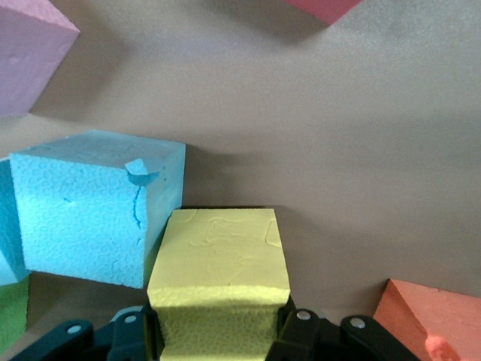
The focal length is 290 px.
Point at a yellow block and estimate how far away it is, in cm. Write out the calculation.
Pixel: (218, 289)
Edge pixels: (149, 285), (288, 285)
Size in pixels = 288 - 149 = 139 px
Actual size ≈ 5.7 cm
Distance = focal length · actual size / size in pixels = 290 · 5.7 / 139 = 11.9 cm
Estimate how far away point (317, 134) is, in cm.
16.8
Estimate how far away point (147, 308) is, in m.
0.123
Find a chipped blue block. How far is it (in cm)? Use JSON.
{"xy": [98, 192], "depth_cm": 12.3}
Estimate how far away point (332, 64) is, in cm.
15.5
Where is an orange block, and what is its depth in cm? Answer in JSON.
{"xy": [434, 321], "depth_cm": 16.0}
